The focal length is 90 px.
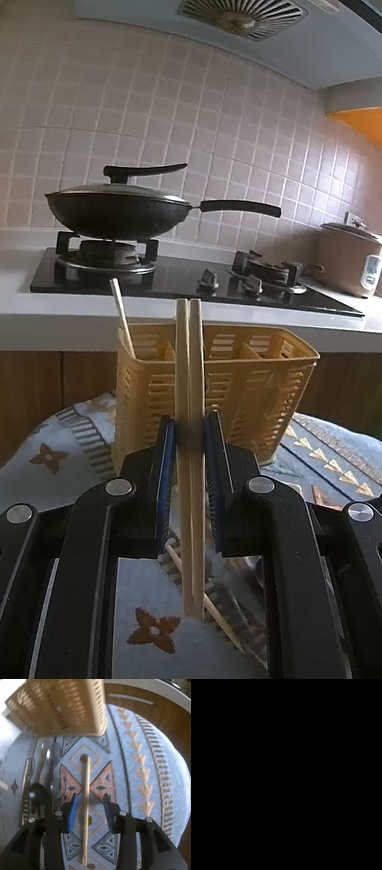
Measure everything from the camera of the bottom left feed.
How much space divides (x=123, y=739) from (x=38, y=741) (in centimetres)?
19.0

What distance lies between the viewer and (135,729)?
0.497 feet

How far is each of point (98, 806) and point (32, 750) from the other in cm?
19.0

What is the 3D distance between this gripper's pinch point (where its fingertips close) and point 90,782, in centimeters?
2.5

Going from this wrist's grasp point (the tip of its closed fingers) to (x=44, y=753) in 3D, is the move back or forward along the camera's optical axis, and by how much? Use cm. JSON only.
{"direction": "forward", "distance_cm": 3.2}

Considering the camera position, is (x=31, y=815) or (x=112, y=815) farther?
(x=31, y=815)

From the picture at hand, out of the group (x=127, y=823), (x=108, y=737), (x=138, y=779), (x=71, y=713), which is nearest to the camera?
(x=127, y=823)

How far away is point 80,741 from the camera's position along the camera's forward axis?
0.515ft

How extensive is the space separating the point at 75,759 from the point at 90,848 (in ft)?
0.486

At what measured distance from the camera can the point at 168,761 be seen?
0.420 ft

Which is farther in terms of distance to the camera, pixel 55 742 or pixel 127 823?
pixel 55 742

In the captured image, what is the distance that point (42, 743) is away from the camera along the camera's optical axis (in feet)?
0.561

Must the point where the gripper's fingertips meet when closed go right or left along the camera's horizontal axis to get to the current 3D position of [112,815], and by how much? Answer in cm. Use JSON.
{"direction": "right", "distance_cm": 2.2}

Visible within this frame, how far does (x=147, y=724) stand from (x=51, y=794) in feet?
0.774

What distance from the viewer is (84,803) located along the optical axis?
127 mm

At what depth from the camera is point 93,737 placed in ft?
0.512

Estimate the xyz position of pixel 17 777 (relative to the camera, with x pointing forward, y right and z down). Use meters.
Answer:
(0.157, -0.186, 0.007)

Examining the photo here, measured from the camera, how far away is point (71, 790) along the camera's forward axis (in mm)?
135

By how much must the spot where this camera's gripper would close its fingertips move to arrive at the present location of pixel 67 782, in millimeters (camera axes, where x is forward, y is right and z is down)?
(10, -40, -23)

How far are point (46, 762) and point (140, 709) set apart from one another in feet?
1.041

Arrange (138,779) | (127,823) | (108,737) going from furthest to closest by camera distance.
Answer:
(108,737), (138,779), (127,823)

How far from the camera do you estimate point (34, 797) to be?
12.5cm

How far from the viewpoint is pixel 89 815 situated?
12.2 centimetres

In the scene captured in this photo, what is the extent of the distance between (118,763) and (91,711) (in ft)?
0.285

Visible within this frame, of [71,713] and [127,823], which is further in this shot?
[71,713]

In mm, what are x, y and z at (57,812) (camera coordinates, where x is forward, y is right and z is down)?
(74, -35, 36)

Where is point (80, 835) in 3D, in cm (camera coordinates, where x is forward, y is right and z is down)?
(11.4, -2.2, 9.2)
